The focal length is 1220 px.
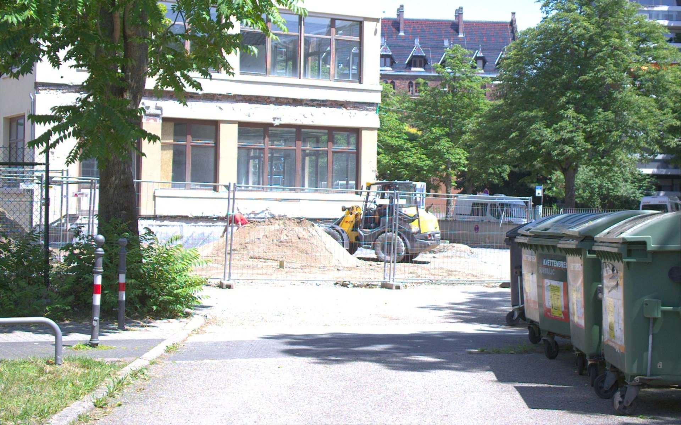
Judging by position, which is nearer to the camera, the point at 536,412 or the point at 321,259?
the point at 536,412

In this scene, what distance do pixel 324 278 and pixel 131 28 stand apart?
12240 millimetres

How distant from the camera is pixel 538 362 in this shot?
12.1 meters

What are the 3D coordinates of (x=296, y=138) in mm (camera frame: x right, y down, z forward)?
(-1564, -2596, 45316)

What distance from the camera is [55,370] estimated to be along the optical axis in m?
9.92

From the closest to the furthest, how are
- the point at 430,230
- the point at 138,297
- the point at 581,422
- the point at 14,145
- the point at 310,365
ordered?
the point at 581,422, the point at 310,365, the point at 138,297, the point at 430,230, the point at 14,145

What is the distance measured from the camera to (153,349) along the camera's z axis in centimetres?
1199

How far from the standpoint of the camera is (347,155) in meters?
46.3

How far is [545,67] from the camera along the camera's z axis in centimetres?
5702

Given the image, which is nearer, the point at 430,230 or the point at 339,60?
the point at 430,230

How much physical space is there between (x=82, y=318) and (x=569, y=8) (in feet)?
144

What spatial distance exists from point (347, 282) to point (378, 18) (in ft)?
73.9

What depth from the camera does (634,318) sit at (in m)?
8.62

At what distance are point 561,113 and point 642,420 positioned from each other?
159 ft

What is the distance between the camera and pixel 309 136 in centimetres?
4553

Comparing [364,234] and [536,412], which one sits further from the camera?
[364,234]

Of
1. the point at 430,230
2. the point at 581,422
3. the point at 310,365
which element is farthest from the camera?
the point at 430,230

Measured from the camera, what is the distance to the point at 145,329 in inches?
546

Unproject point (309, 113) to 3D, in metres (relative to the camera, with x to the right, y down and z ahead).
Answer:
(-1.09, -3.51, 45.25)

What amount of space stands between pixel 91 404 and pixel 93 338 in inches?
178

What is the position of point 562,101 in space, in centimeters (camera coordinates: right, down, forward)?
(1040, -491, 5648)

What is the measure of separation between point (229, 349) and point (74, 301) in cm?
276

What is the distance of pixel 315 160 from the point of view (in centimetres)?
5200
